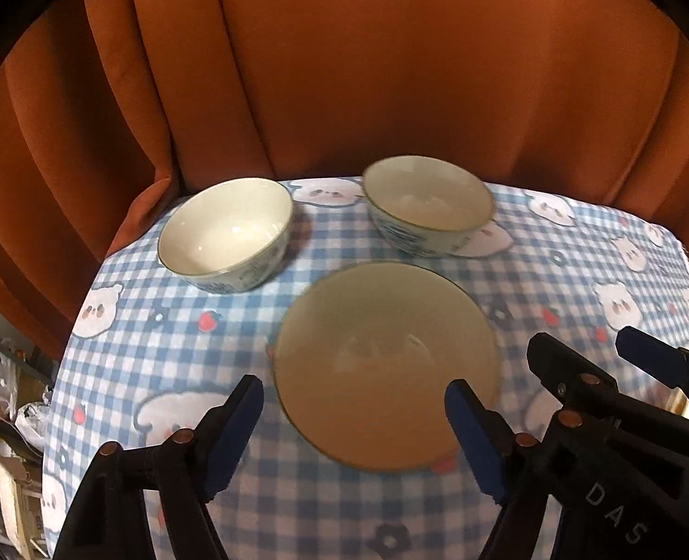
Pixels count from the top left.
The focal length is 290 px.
So how far is the spot at pixel x=457, y=399 from the checked tablecloth at x=164, y=350? Roughly is fine. Say it as you would aloud.
Answer:
ten inches
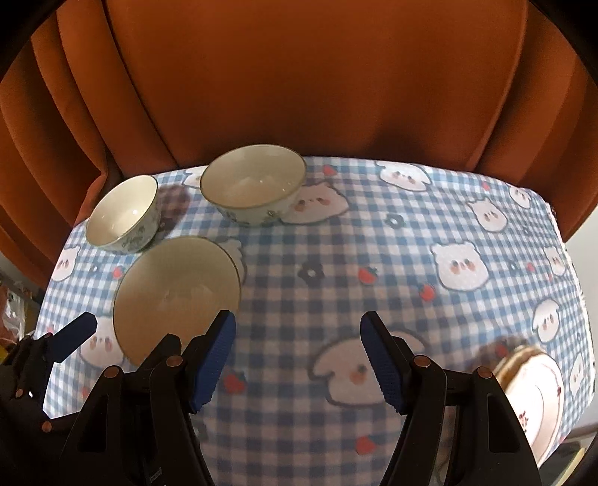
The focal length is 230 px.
So how far is the spot at pixel x=308, y=435 from the spot at pixel x=397, y=122? Roughly is fine. Say it as you would aloud.
Answer:
seventeen inches
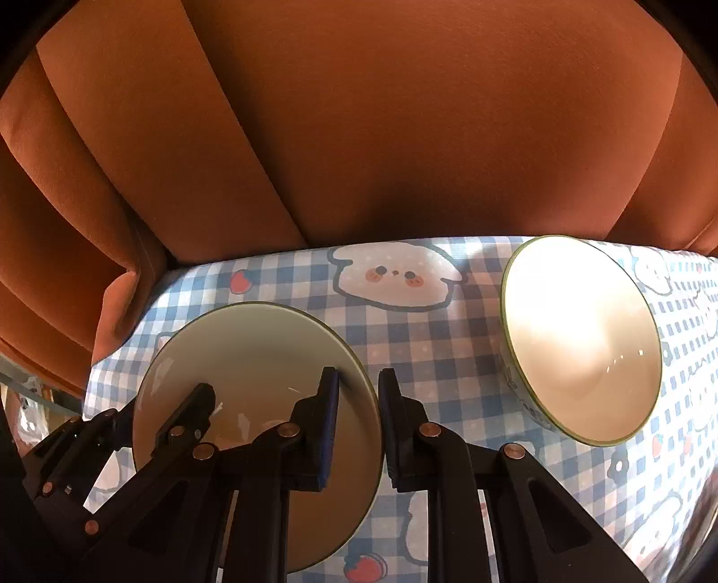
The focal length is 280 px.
So how far is the orange curtain at x=404, y=134 from the spot at pixel x=301, y=433? Roughly is fine. Say it as you would aloud.
Answer:
seven inches
